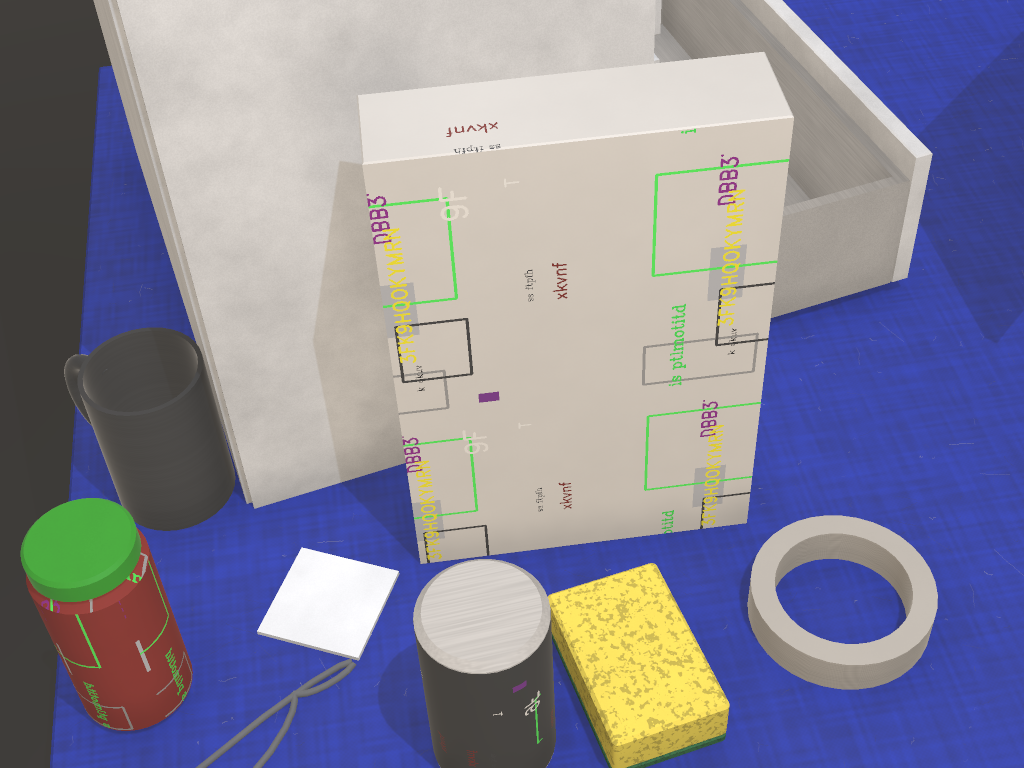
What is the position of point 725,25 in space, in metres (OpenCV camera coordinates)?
(0.166, -0.278, 1.113)

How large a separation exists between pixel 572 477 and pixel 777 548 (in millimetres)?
125

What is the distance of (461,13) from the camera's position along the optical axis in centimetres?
70.6

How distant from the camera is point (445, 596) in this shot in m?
0.691

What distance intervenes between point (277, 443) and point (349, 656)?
0.137 m

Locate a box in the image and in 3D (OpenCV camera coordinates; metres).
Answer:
[578,296], at (0.033, -0.044, 0.719)

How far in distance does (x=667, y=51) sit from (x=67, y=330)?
3.661 feet

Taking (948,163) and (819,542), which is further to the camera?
(948,163)

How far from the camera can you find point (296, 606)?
836mm

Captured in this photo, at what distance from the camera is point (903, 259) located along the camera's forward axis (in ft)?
3.218

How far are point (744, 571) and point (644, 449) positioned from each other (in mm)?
102

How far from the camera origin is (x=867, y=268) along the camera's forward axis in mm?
977

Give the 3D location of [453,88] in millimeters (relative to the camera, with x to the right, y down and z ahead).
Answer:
(-28, -141, 683)

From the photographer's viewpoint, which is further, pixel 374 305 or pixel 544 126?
pixel 374 305

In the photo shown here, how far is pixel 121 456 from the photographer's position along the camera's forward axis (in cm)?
83.8

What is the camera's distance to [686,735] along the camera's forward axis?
0.747 metres

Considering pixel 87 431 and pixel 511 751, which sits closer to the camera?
pixel 511 751

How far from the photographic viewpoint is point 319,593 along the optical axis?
84.2 cm
